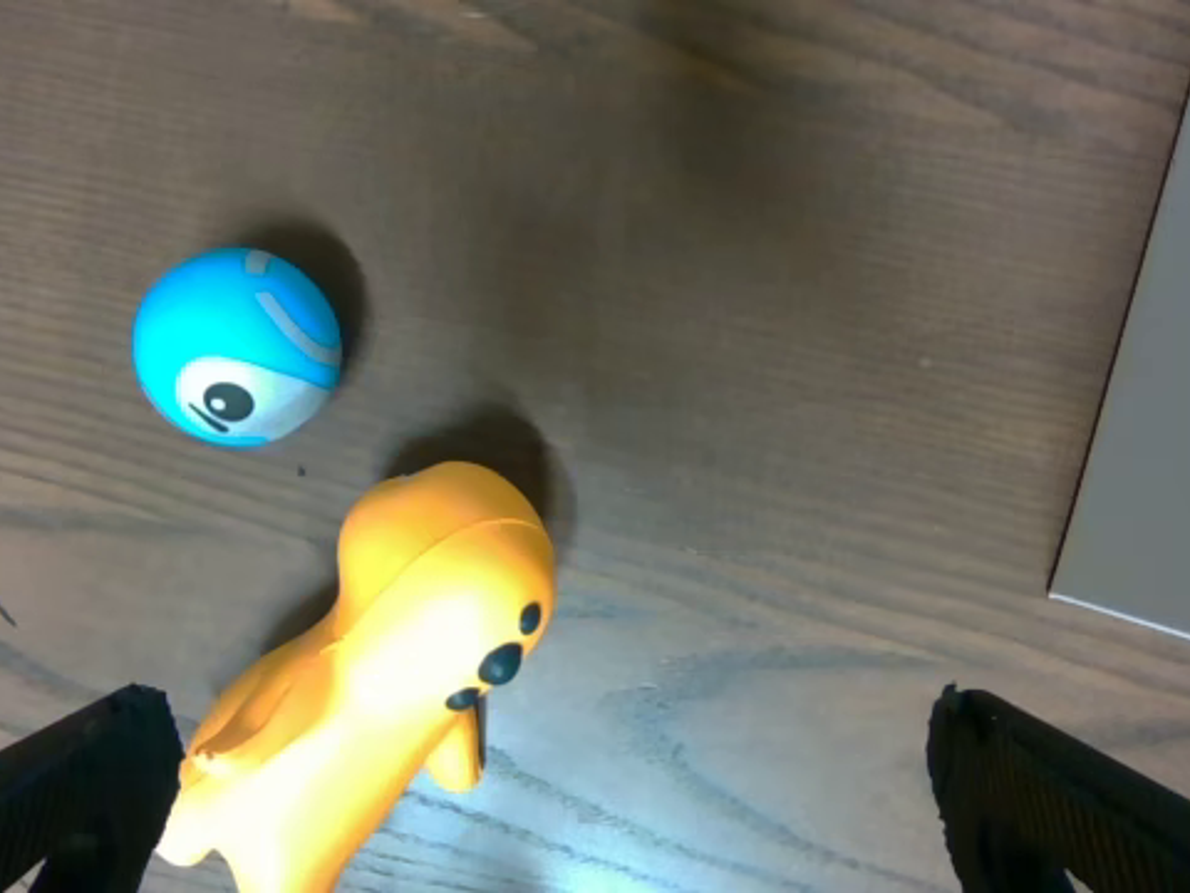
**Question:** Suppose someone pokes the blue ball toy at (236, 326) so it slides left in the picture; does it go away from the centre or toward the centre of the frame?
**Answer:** away from the centre

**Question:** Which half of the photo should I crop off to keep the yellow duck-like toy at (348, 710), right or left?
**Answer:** right

